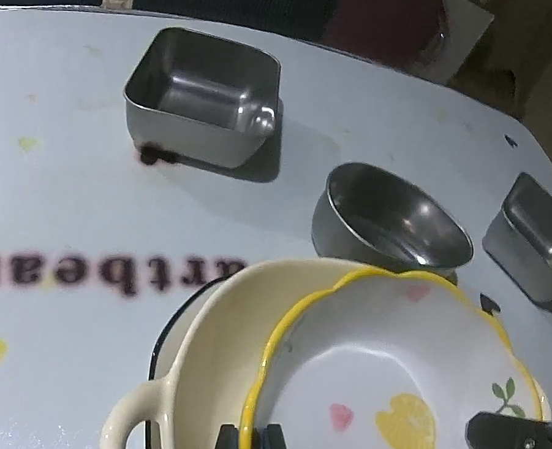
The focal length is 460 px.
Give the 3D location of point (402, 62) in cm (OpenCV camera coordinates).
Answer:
(61.4, -81.6, 210.6)

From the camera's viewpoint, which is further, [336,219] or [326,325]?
[336,219]

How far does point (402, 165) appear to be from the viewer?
0.437 m

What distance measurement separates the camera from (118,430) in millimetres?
130

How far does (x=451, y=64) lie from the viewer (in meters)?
2.341

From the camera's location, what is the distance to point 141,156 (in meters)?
0.322

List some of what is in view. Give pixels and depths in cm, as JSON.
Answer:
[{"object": "cream handled dish", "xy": [206, 366], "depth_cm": 16.7}, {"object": "printed lettering", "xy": [83, 274], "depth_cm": 24.5}, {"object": "white scalloped bowl", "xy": [383, 372], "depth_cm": 20.2}]

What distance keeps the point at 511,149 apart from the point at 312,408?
0.566m

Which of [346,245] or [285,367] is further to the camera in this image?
[346,245]

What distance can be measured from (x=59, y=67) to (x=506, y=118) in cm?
64.8

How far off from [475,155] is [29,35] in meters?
0.511

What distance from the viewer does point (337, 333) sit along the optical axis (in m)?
0.197

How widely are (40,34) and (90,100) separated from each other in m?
0.137

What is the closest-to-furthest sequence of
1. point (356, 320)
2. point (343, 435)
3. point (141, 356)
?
1. point (343, 435)
2. point (356, 320)
3. point (141, 356)

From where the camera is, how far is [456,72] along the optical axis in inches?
99.41

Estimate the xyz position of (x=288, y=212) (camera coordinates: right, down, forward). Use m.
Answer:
(0.009, -0.009, 0.334)

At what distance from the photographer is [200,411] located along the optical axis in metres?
0.159

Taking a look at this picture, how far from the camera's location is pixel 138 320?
23.8 centimetres
